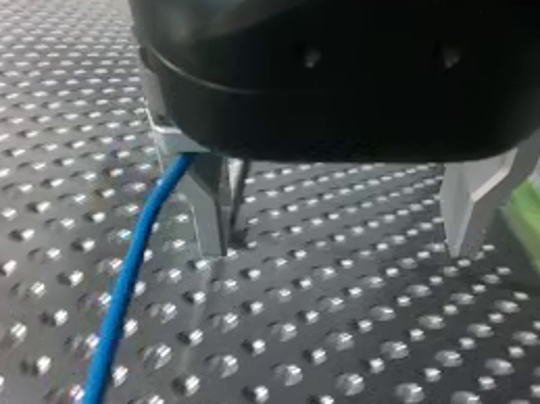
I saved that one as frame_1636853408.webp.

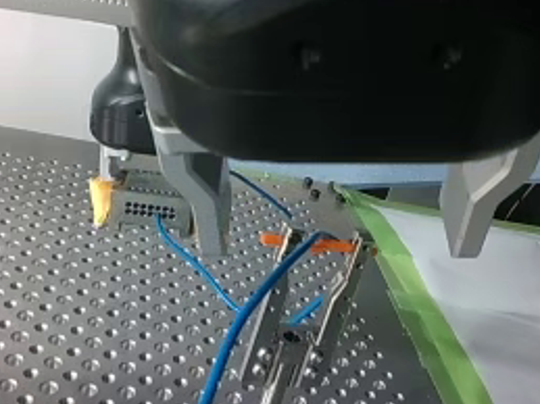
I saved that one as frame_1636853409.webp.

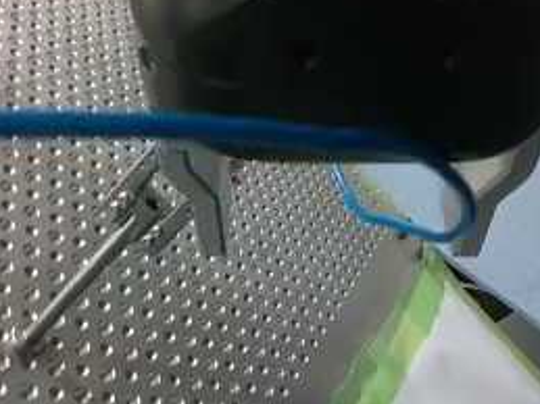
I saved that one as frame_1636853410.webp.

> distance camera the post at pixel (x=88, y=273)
~29.0 cm.
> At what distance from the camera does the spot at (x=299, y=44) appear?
~7.7 cm.
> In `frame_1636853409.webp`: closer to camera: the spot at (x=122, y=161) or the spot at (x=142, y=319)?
The spot at (x=122, y=161).
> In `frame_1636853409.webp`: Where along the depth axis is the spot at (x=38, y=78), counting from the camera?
~105.8 cm.
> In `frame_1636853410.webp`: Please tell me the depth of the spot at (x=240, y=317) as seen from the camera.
~44.0 cm.
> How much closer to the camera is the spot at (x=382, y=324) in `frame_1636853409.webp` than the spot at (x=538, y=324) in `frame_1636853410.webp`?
22.4 cm.
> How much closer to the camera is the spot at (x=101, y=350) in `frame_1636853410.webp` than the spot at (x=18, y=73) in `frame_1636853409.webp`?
69.1 cm.
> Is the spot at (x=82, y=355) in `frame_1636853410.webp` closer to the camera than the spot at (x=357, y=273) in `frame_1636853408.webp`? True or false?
False.
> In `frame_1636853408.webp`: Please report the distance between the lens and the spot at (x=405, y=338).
~22.3 cm.
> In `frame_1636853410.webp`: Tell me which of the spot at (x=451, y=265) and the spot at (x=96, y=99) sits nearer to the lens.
The spot at (x=96, y=99).
